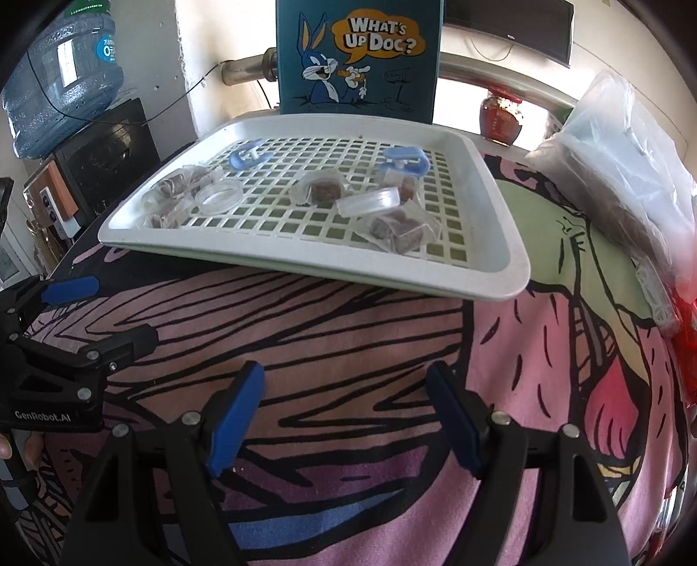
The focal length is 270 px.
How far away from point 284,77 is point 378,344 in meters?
0.443

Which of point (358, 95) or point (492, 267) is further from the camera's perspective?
point (358, 95)

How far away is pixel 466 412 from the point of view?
7.5cm

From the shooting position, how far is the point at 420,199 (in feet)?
0.641

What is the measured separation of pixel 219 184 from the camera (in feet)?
0.660

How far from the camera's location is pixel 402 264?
11.6 cm

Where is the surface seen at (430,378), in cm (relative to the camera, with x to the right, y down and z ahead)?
(3.8, 3.8, 11.0)

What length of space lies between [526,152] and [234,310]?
52.0 centimetres

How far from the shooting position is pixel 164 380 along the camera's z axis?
11.7cm

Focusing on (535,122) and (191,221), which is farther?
(535,122)

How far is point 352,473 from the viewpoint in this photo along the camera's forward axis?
0.093 m

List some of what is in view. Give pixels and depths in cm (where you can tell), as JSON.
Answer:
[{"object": "clear plastic bag", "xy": [619, 161]}, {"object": "white grid tray", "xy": [501, 279], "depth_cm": 11.2}, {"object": "water bottle", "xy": [61, 79]}, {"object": "red jar", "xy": [501, 118], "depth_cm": 32.0}]

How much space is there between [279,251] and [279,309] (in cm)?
3.8

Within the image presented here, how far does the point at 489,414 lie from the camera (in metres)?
0.072

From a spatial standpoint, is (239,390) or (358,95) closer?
(239,390)

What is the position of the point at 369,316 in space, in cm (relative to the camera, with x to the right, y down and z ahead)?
(1.3, 1.2, 14.3)

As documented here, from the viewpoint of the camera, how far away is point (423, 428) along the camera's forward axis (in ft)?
0.343

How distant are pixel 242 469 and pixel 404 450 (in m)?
0.071
